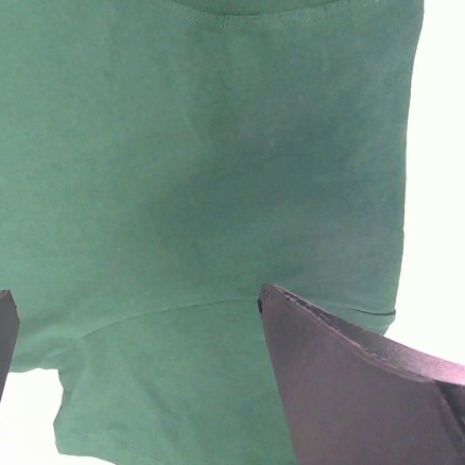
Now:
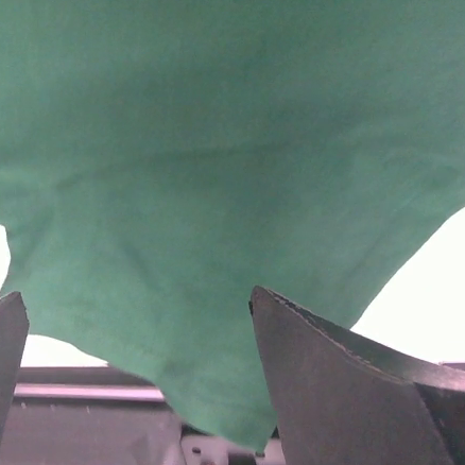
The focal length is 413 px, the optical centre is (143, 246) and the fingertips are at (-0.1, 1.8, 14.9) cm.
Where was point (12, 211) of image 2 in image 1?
[58, 358]
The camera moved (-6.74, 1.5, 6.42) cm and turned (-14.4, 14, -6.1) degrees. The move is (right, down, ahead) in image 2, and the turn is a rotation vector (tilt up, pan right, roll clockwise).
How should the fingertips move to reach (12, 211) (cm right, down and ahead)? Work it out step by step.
Same point in image 1: (58, 358)
Lens distortion: small
Without the rotation = (58, 358) rotated by (14.4, -14, 6.1) degrees = (-57, 241)
Shift in x = -57 - 12 = -69 px
Pixels from centre = -57 - 143 = -200 px
Depth = (focal length * move right - pixels from centre * move ahead) / shift = (413 * (-6.74) - (-200) * 6.42) / (-69) = (-2783.62 - (-1284)) / (-69) = -1499.62 / (-69) = 21.7 cm
Right of the camera = (x - centre x) * depth / focal length = (12 - 143) * 21.7 / 413 = -6.9 cm
Down from the camera = (y - centre y) * depth / focal length = (211 - 246) * 21.7 / 413 = -1.8 cm
Offset = (right, down, depth) - fingertips = (-6.9, -1.8, 21.7) - (-0.1, 1.8, 14.9) = (-6.8, -3.6, 6.8) cm
Is that point where the fingertips would close? no
